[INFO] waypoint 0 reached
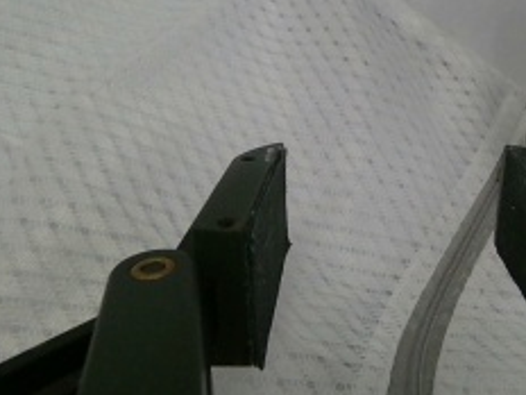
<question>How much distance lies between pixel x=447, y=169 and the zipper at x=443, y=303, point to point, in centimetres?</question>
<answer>The distance is about 5.1 cm.</answer>
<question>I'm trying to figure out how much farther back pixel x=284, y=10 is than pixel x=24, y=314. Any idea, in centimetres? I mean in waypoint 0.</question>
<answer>Pixel x=284, y=10 is 5.1 cm farther back.</answer>
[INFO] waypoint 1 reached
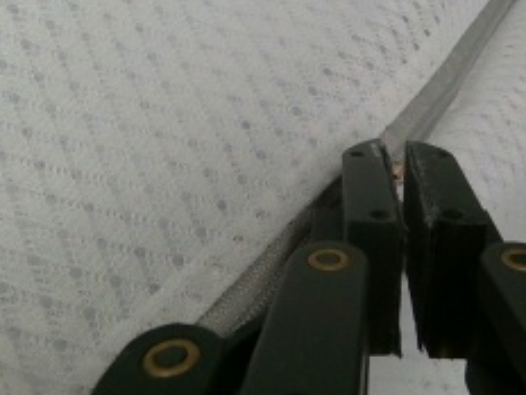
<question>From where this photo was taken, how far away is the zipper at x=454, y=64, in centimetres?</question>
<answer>16.4 cm or so.</answer>
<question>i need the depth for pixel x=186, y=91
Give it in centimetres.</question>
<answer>Estimated at 13.0 cm.</answer>
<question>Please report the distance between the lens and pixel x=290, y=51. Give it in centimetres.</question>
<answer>About 14.1 cm from the camera.</answer>
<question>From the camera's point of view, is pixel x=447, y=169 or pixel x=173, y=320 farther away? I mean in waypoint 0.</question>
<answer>Pixel x=447, y=169 is further away.</answer>
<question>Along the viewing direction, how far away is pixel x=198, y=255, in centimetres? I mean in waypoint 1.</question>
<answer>Around 10.6 cm.</answer>
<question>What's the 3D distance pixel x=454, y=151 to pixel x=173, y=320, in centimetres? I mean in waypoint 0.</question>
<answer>14.9 cm or so.</answer>
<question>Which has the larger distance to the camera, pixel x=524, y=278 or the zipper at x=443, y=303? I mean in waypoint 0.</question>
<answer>The zipper at x=443, y=303, I'd say.</answer>
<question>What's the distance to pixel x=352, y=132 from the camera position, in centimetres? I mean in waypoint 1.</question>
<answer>I'd estimate 13.4 cm.</answer>
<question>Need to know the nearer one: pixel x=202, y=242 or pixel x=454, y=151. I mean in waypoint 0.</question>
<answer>Pixel x=202, y=242 sits closer.</answer>
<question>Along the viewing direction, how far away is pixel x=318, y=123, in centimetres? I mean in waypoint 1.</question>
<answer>Roughly 13.0 cm.</answer>
